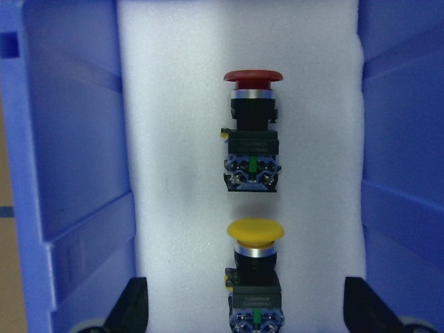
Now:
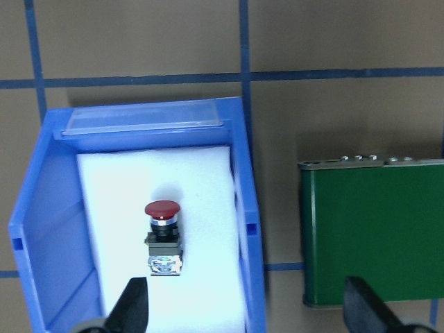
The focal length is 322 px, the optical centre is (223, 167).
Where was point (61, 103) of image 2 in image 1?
out of view
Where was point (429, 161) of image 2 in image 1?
out of view
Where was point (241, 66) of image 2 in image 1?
out of view
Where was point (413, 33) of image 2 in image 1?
out of view
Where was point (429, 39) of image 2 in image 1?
out of view
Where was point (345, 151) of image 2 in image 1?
out of view
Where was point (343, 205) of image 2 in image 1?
out of view
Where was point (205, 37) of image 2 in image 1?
out of view
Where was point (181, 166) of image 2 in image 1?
[280, 16]
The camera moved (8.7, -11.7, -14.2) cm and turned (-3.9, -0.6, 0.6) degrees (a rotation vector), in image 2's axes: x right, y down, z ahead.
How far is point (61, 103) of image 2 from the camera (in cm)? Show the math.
Same point in image 1: out of view, so can't triangulate
Depth by eye ≈ 37.8 cm
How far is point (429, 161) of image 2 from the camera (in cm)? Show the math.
Same point in image 1: out of view, so can't triangulate
Depth by eye ≈ 33.4 cm
